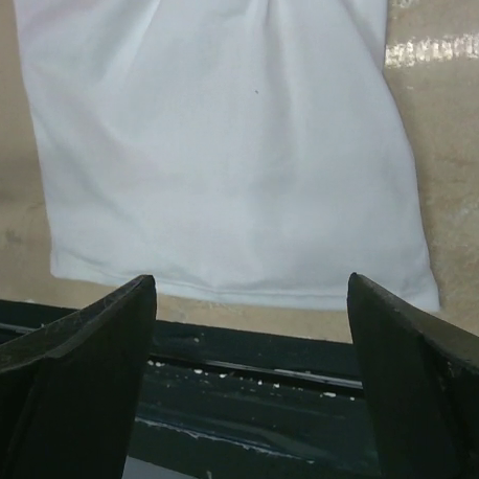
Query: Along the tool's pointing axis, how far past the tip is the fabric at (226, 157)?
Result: 5.7 inches.
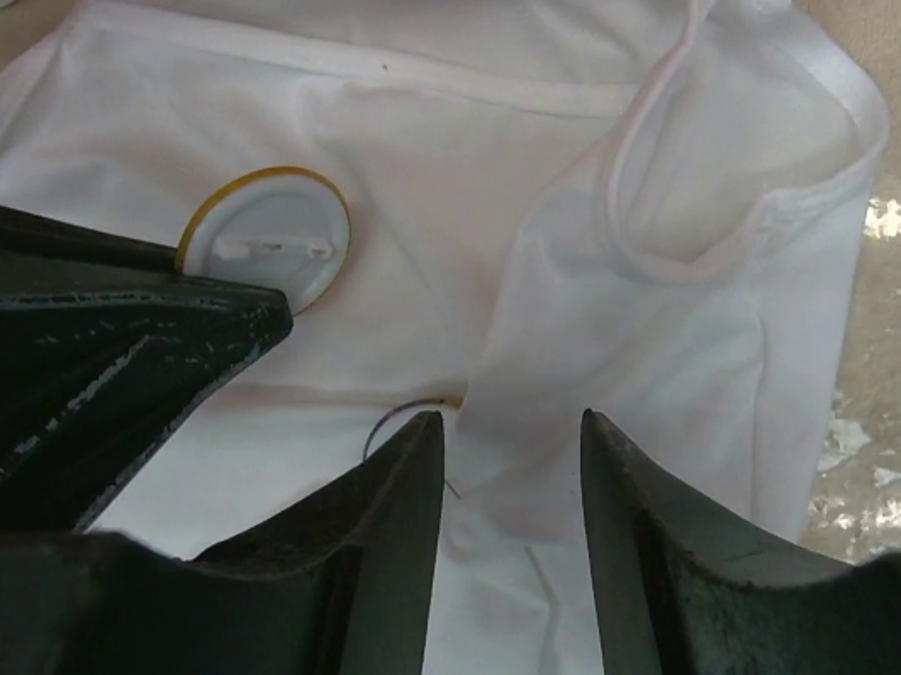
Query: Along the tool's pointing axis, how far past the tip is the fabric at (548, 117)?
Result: 2.9 inches.
